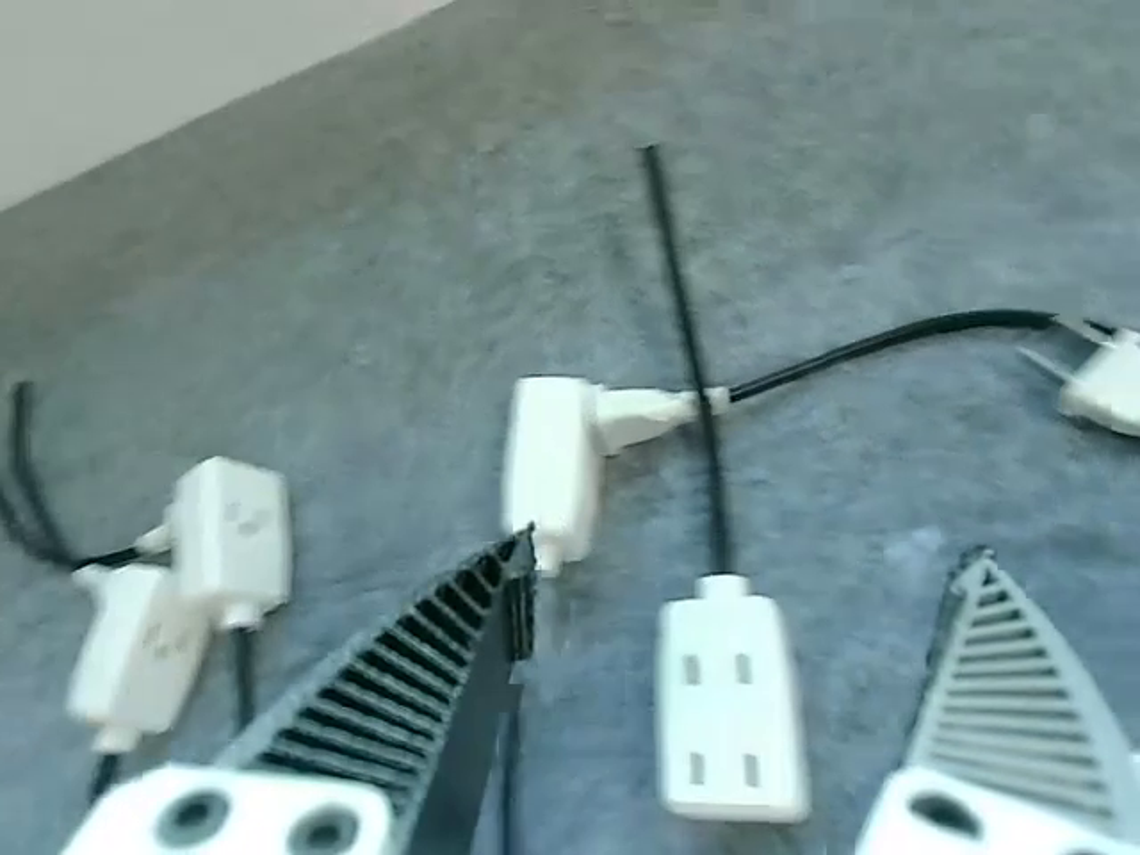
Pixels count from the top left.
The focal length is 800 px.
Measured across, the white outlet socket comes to 4 centimetres.
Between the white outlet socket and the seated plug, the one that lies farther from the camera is the seated plug.
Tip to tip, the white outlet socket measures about 6 centimetres.
